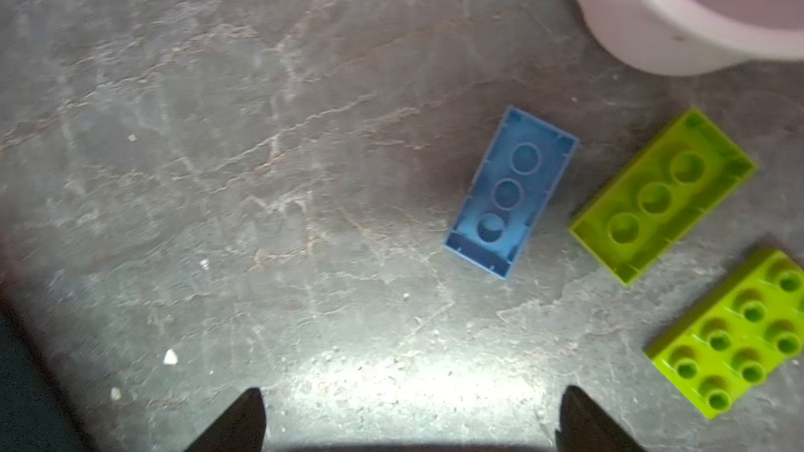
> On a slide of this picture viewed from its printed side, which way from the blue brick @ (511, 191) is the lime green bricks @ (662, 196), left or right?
Right.
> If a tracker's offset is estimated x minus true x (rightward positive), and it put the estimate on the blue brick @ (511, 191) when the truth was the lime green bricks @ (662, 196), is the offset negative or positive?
Negative.
